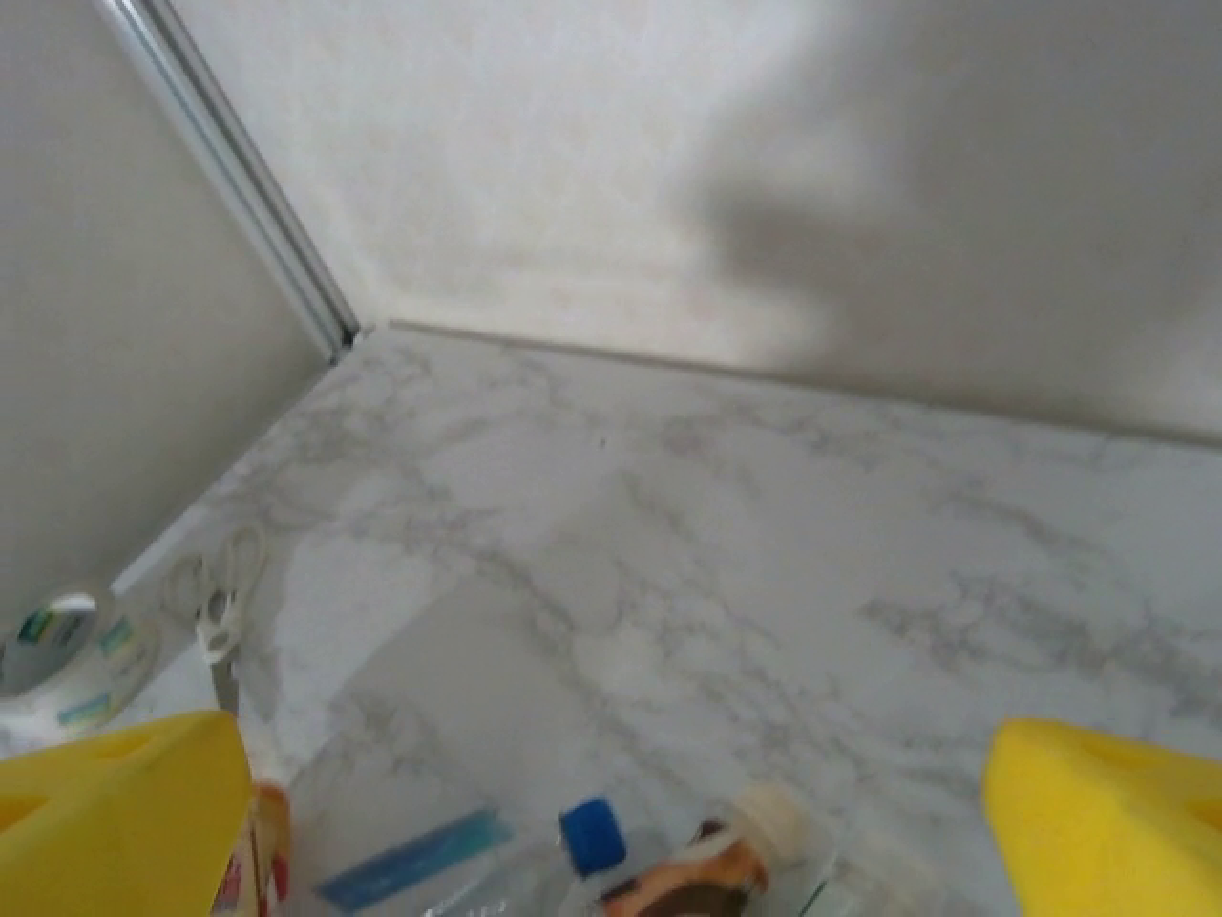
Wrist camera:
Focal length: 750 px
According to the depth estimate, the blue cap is 33.2 cm from the camera.
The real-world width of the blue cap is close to 2.5 cm.
